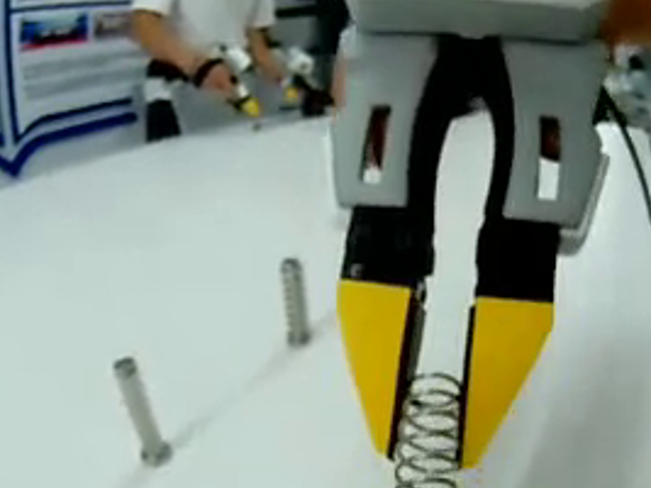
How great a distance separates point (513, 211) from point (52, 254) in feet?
1.81

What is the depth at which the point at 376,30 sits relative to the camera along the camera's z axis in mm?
152

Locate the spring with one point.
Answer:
(425, 477)

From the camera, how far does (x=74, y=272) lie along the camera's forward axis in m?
0.49

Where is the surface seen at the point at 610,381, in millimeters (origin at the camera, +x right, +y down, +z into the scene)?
(170, 83, 269)

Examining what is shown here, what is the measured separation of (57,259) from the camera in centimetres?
52.8

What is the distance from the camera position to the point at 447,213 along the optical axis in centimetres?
58.7

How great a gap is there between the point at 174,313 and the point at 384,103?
29.7cm

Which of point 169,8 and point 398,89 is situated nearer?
point 398,89

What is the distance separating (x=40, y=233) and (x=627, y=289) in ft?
2.28

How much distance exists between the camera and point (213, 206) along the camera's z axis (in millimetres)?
674

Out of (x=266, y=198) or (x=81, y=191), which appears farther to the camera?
(x=81, y=191)

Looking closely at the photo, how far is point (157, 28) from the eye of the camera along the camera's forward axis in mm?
1156

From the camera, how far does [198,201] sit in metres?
0.71

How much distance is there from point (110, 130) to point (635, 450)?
2.66 meters

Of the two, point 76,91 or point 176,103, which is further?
point 76,91

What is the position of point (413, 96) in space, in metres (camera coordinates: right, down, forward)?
(0.025, -0.044, 0.147)

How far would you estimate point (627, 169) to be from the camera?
808mm
